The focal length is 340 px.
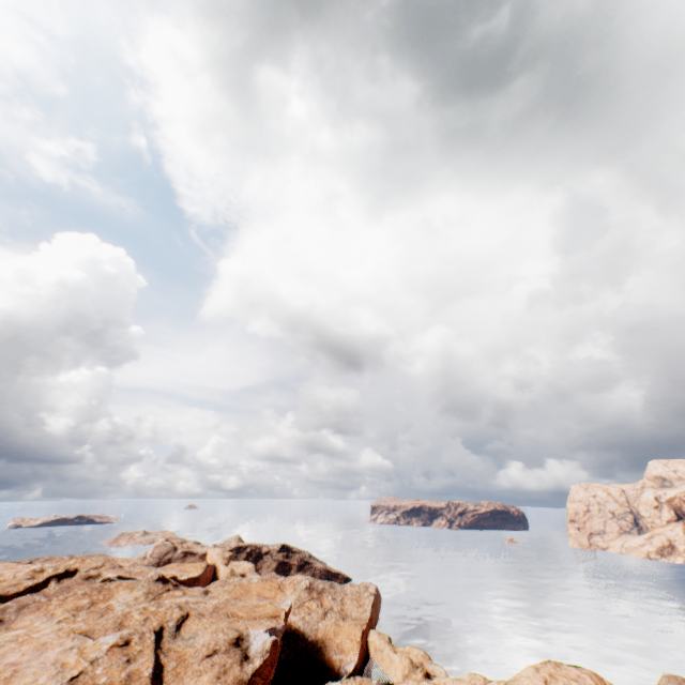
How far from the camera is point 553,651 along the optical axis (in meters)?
59.6

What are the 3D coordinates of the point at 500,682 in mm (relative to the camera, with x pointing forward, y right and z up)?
(43688, 20137, -43346)

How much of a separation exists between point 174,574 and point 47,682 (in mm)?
46538

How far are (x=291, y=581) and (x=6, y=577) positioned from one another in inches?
1936

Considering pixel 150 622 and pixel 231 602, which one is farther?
pixel 231 602

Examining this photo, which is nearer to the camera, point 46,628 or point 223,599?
point 46,628

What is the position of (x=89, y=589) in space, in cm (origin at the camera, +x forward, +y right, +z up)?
(5053, -3735, -3640)

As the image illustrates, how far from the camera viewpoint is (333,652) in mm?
50438

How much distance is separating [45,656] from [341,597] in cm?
4659

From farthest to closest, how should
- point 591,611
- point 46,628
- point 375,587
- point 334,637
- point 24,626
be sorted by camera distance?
point 591,611, point 375,587, point 334,637, point 24,626, point 46,628

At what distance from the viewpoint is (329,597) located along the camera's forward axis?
63.8m

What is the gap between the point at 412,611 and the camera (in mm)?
75875

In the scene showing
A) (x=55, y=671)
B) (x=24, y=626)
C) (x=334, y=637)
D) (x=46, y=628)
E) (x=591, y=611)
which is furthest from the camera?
(x=591, y=611)

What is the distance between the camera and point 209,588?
58.6 metres

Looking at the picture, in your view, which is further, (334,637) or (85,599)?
(334,637)

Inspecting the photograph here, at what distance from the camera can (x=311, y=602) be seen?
2466 inches

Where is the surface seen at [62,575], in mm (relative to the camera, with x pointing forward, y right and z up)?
(61281, -50078, -41652)

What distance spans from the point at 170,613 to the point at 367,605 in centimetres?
3537

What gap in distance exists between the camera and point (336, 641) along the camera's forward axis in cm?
5188

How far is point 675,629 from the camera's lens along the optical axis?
69.7 meters

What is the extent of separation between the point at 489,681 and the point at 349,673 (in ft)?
63.5

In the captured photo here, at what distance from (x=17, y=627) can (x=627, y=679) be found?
3260 inches

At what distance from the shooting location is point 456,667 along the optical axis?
5362 centimetres
